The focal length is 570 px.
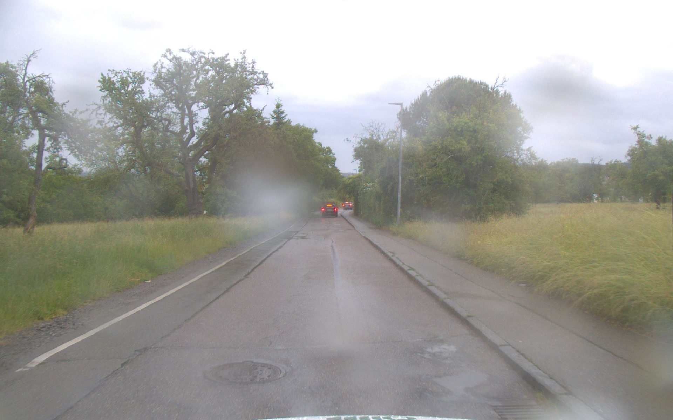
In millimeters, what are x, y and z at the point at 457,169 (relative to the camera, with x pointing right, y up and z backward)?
(5504, 1661, -26851)

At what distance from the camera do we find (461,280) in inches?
438

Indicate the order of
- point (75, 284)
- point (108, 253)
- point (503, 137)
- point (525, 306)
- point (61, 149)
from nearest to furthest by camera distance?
point (525, 306) < point (75, 284) < point (108, 253) < point (61, 149) < point (503, 137)

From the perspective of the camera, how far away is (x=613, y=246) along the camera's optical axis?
7.99 metres

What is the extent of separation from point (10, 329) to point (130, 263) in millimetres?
5989

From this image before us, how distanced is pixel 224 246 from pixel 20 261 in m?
11.2

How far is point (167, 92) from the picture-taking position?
3432cm

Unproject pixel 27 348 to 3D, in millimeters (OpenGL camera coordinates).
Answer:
(-3520, -1520, -6341)

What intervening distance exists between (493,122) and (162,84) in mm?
19910

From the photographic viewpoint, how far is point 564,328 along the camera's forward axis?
21.9ft

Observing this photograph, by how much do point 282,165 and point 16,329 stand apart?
44.4 meters

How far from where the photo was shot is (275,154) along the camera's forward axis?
49.2 metres

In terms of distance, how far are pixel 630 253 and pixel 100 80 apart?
32429mm

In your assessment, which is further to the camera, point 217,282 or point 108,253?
point 108,253

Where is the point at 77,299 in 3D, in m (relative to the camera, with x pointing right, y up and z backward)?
(-4.25, -1.43, -9.11)

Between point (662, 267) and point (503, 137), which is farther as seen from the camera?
point (503, 137)

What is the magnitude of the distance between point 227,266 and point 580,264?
9.43m

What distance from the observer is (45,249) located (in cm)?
1197

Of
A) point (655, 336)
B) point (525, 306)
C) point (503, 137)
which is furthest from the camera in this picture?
point (503, 137)

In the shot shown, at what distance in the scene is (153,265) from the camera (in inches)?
535

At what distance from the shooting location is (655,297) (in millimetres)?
6241

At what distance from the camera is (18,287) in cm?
858

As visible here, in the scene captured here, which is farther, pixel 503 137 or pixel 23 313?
pixel 503 137
